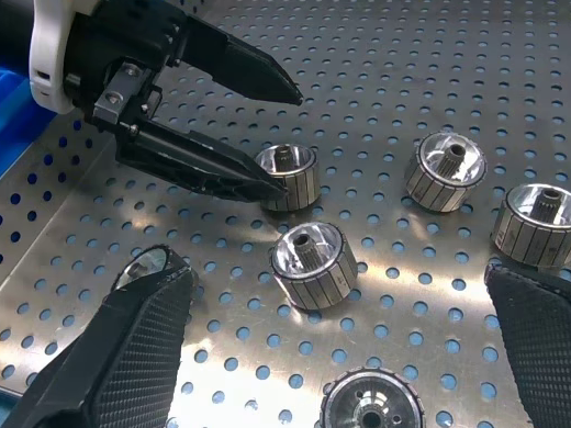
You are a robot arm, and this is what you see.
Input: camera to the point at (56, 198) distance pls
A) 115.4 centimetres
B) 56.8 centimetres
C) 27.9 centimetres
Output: C
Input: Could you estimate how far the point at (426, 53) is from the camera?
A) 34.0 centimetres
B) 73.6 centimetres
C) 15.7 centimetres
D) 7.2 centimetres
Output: A
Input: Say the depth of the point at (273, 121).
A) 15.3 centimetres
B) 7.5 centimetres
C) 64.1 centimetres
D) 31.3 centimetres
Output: D
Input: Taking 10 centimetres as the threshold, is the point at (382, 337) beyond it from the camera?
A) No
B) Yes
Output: B
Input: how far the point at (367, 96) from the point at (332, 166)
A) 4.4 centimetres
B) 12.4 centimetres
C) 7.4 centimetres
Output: C
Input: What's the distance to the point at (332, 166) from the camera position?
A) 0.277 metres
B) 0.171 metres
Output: A
